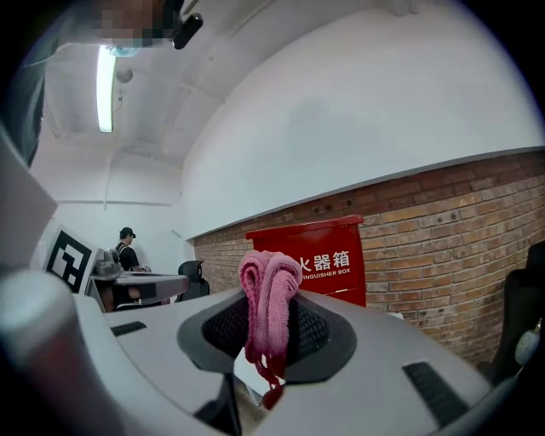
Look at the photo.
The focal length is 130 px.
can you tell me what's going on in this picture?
a gripper is by a folded pink cloth over a pale table, with a red fire extinguisher box against a brick wall and a person in a dark cap in the background.
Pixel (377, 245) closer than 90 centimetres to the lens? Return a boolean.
True
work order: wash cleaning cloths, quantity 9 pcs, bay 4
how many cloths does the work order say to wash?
it says to wash 9 pcs.
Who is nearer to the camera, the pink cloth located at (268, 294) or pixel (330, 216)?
The pink cloth located at (268, 294).
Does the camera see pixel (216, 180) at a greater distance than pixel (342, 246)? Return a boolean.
True
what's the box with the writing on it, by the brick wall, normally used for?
storing fire extinguishers
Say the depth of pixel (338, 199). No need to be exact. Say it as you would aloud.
Sixty-eight centimetres.
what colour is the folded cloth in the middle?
the folded cloth is pink.
